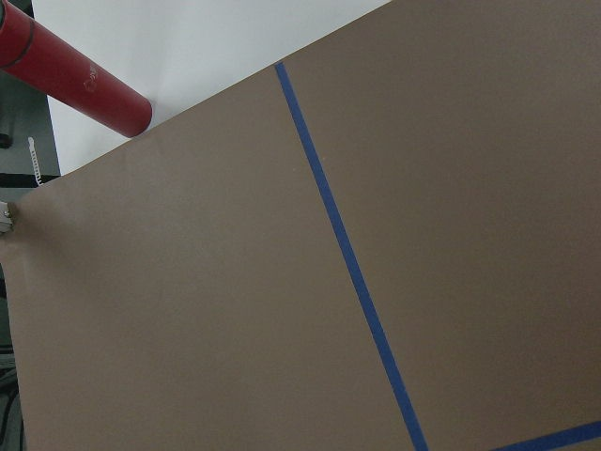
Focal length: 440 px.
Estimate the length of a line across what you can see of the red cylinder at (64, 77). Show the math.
Actual span ≈ 6.1 cm
Edges: (51, 96), (81, 54)
Apparent span = √((81 - 51)² + (96 - 54)²) = 52 px
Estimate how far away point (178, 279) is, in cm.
44.1
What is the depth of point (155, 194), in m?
0.470
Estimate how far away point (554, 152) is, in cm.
35.0
